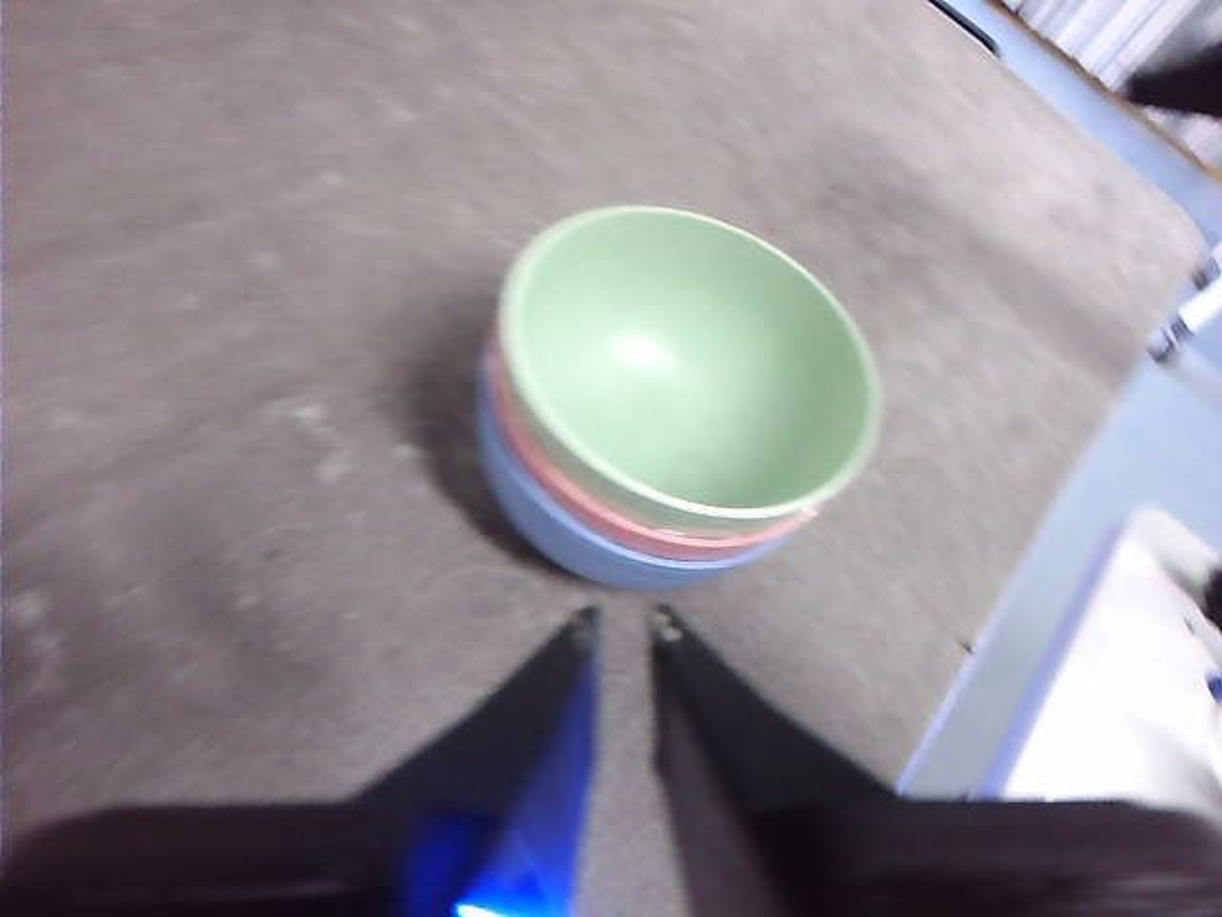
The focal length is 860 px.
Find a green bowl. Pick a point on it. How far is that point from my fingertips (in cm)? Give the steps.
Where the fingertips would meet: at (625, 635), depth ≈ 13.3 cm
Green bowl: at (694, 377), depth ≈ 41.7 cm
Forward = object depth - fingertip depth = 41.7 - 13.3 = 28.4 cm
Right of the fingertips ≈ 3.3 cm
Down from the fingertips ≈ -6.7 cm
Straight-line distance = sqrt(forward^2 + right^2 + down^2) = sqrt(28.4^2 + 3.3^2 + (-6.7)^2) = 29.4 cm
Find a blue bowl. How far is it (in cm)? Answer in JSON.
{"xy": [545, 524], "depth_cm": 32.6}
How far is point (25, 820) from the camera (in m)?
0.274
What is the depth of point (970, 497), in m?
0.505
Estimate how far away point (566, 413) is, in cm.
40.6
